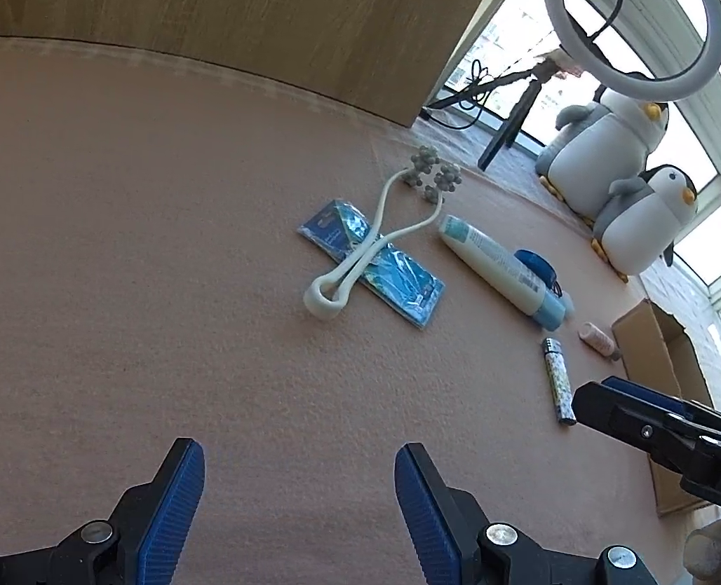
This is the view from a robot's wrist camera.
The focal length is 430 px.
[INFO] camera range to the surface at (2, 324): 15.8 cm
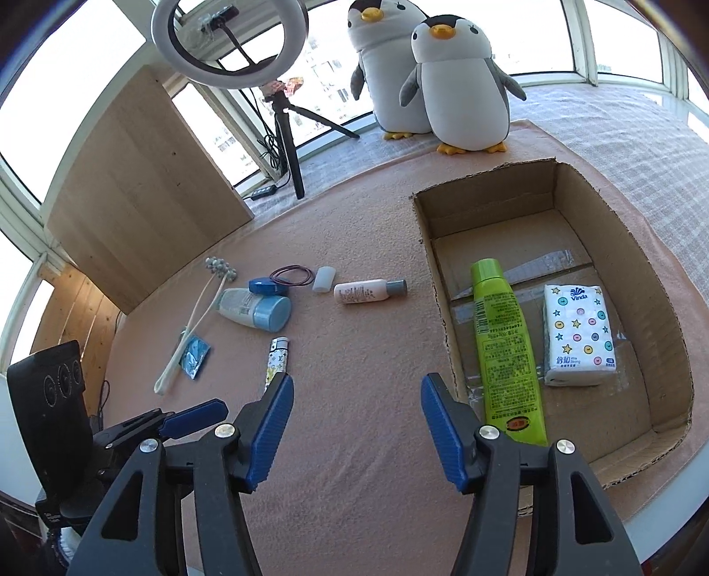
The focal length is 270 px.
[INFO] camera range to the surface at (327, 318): 28.8 cm
